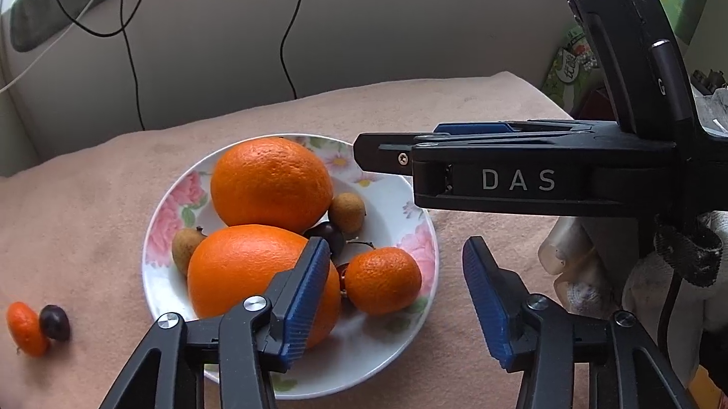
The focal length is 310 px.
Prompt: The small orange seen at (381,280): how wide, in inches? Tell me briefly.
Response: Somewhere near 1.4 inches.

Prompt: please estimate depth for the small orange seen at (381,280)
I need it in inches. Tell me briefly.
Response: Approximately 5.1 inches.

